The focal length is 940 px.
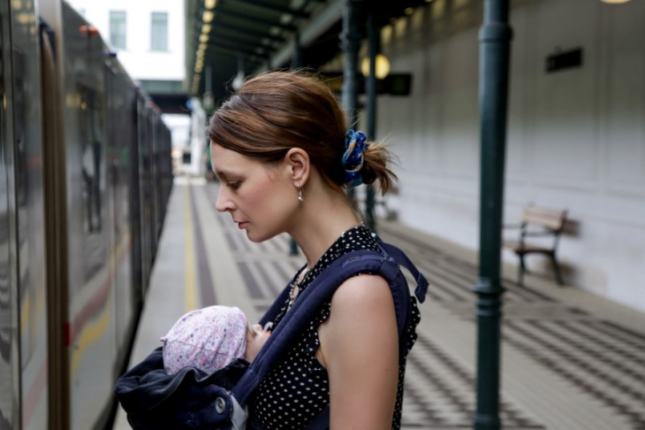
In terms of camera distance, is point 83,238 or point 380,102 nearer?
point 83,238

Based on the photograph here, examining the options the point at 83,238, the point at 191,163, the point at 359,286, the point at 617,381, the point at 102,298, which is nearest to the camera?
the point at 359,286

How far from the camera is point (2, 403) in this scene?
2.51 meters

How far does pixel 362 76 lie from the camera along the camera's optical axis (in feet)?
49.7

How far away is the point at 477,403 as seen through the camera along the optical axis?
17.0ft

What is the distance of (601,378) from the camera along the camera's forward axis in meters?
7.08

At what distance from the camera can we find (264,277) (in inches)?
495

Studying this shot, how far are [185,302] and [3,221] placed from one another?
8117mm

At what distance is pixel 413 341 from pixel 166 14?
238 feet

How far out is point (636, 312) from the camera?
383 inches

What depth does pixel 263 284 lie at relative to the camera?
1189 cm

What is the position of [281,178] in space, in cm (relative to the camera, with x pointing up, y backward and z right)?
(7, -178, -8)

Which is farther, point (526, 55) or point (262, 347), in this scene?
point (526, 55)

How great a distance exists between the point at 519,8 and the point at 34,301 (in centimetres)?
1125

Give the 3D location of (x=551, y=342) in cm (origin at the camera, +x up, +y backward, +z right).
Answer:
(-113, -836, 203)

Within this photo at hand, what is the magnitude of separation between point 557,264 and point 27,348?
9612 millimetres

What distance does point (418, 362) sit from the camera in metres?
7.66

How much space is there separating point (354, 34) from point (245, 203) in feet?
30.6

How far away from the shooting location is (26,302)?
2982 mm

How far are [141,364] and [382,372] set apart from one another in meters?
0.51

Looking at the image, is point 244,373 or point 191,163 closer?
point 244,373

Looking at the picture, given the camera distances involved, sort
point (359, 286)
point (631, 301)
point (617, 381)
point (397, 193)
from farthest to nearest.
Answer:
point (397, 193)
point (631, 301)
point (617, 381)
point (359, 286)

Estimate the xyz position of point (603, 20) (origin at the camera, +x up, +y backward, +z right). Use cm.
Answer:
(216, -1050, 313)
